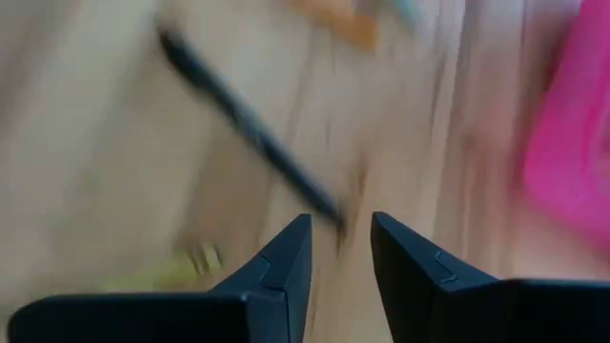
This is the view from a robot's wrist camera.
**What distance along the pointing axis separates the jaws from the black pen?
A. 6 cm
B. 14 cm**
A. 6 cm

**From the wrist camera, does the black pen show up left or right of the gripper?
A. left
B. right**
A. left

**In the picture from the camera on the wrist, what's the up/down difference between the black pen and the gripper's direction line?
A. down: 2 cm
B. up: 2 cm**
B. up: 2 cm

